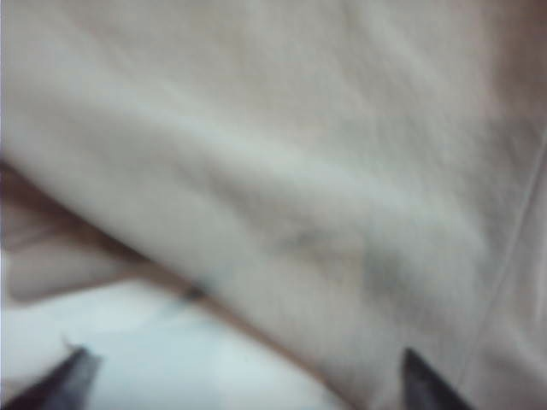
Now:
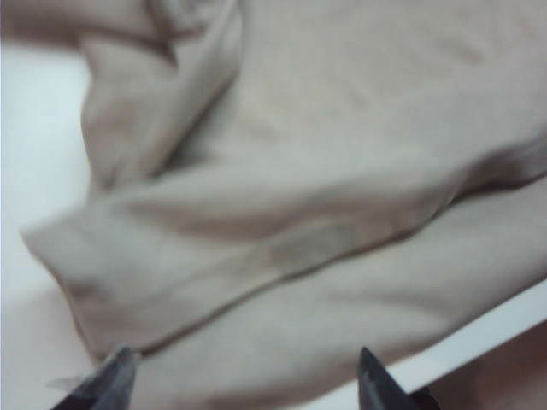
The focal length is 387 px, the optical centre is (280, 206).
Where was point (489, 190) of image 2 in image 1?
out of view
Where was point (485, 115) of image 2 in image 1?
out of view
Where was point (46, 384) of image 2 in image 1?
out of view
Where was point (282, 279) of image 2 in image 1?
out of view
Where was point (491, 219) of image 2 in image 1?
out of view
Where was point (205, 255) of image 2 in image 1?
out of view
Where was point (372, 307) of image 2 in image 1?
out of view
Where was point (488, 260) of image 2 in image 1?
out of view
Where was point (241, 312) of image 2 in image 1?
out of view
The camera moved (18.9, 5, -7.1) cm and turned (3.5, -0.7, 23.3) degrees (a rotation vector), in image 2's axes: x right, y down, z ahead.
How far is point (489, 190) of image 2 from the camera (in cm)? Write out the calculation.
In image 1: out of view, so can't triangulate
Depth by eye ~ 24.4 cm
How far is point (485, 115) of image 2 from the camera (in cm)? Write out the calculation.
In image 1: out of view, so can't triangulate
Depth by eye ~ 23.1 cm
